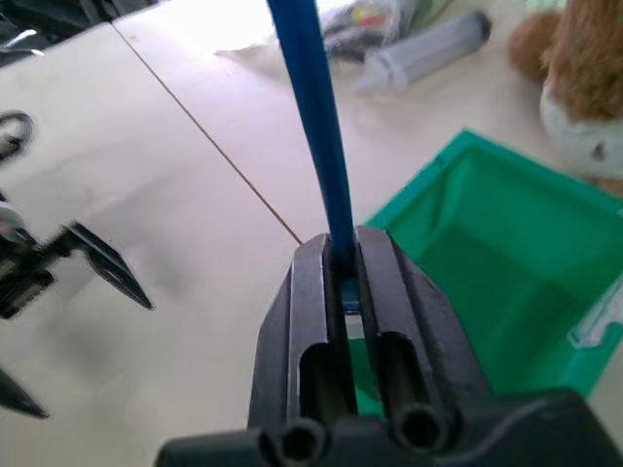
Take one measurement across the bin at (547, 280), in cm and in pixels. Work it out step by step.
Actual size ≈ 13.0 cm
Edges: (445, 147), (608, 360)
Size in pixels = √((608 - 445)² + (360 - 147)²) = 268 px
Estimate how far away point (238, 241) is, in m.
0.299
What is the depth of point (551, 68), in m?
0.229
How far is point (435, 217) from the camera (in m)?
0.250
